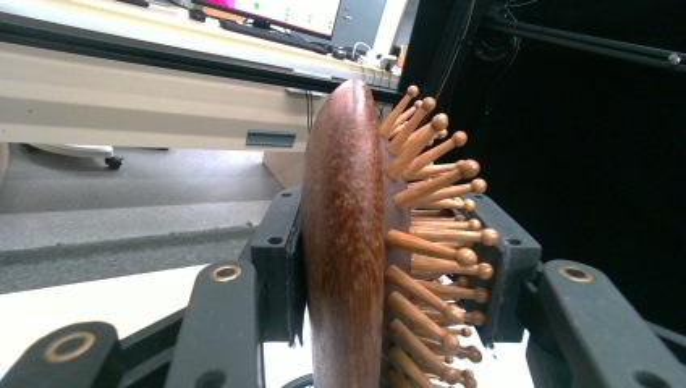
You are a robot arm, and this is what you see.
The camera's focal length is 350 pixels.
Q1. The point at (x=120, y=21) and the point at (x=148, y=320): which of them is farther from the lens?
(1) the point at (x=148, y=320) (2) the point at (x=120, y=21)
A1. 2

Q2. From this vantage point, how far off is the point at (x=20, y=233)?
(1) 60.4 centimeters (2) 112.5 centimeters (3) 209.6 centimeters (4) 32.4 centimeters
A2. 2

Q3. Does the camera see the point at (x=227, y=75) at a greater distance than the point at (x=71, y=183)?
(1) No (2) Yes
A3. 1

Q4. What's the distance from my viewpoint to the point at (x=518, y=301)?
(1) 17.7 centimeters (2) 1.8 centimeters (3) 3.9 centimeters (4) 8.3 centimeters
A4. 4

